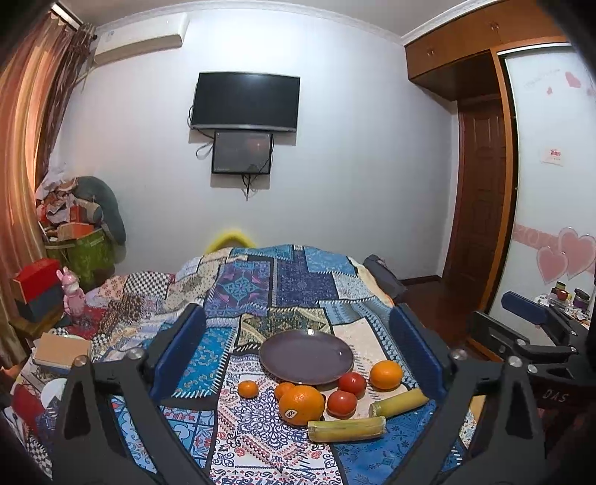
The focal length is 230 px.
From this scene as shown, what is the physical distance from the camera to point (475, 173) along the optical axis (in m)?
1.649

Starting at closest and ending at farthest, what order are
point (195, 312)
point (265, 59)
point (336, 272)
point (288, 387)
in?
point (195, 312)
point (288, 387)
point (336, 272)
point (265, 59)

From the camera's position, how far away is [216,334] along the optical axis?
502mm

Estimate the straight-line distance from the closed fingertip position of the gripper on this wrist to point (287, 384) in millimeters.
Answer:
275

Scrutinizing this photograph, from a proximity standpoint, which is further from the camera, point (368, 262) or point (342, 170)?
point (368, 262)

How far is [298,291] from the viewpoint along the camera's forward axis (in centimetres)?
71.8

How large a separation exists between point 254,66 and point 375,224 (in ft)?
5.207

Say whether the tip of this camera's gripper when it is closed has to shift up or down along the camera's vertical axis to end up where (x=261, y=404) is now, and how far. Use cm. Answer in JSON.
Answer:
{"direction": "down", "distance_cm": 22.7}

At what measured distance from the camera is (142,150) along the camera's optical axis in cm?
125.4

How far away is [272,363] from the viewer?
400 millimetres

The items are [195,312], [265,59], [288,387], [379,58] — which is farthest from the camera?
[379,58]

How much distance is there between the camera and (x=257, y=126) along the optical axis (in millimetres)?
1364

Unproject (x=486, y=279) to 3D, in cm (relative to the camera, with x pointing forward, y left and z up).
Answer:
(155.9, -172.2, -35.9)

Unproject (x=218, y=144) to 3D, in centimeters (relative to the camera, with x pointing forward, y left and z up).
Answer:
(132.9, 52.6, 62.6)

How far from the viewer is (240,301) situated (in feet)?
2.123

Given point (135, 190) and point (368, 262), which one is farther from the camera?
point (368, 262)

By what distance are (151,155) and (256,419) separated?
1654 mm

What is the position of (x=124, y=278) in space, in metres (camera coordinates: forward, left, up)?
(0.865, 0.847, -0.183)

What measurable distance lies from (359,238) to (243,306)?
1408 millimetres

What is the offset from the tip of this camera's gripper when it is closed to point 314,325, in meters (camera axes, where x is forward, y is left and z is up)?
(0.433, -0.040, -0.184)

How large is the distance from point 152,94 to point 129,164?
0.544 m

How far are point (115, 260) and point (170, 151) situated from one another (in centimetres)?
94.9

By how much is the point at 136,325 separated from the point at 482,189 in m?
2.629

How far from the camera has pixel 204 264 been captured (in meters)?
0.829

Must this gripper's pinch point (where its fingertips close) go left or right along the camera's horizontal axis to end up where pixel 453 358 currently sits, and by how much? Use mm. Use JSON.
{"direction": "right", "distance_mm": 61}

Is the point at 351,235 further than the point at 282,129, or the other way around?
the point at 351,235

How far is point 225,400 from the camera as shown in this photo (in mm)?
294
